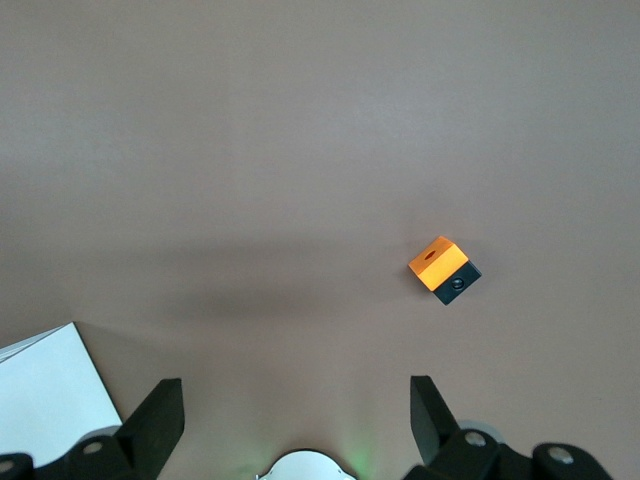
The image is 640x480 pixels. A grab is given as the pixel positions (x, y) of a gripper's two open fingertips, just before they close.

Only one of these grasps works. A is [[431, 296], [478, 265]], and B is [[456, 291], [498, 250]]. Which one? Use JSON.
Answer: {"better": "A", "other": "finger_hits_object"}

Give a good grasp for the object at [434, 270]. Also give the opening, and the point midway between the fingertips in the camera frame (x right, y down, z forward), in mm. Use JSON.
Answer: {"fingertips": [[422, 289], [466, 250]], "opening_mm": 90, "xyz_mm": [189, 44, 598]}

